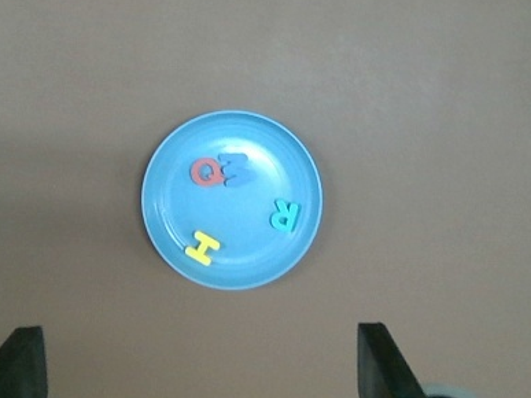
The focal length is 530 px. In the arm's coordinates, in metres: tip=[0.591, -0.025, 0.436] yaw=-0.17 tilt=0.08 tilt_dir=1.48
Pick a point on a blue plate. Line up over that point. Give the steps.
Blue plate: pixel (232, 191)
Spot straight below the gripper: (227, 179)
Error right in the image ~ 0.005 m
Error up in the image ~ -0.014 m
Image right, in the arm's axes = (cos(yaw), sin(yaw)) = (cos(-0.17), sin(-0.17)) = (0.986, -0.169)
Image up, in the arm's axes = (-sin(yaw), cos(yaw)) = (0.169, 0.986)
Move = error right * image right + error up * image up = 0.005 * (0.986, -0.169) + (-0.014) * (0.169, 0.986) = (0.003, -0.015) m
Target = tip + move = (0.591, -0.025) + (0.003, -0.015) = (0.594, -0.040) m
Distance to move = sqrt(0.003**2 + (-0.015)**2) = 0.015 m
Already lined up (within 0.02 m)? 0.015 < 0.02, so yes
